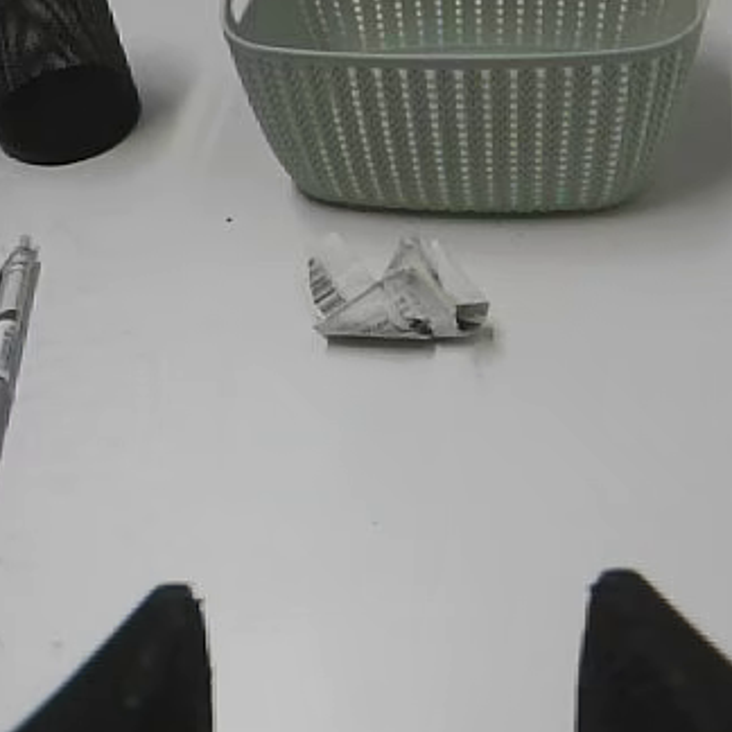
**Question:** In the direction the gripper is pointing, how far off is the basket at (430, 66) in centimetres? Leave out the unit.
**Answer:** 36.0

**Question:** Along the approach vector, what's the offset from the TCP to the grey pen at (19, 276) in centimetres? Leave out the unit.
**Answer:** 39.9

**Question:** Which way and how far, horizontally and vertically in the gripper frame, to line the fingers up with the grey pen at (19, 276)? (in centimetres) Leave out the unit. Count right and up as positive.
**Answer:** (-16.6, -7.6)

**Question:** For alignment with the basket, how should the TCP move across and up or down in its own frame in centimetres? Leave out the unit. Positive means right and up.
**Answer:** (2.0, 2.0)

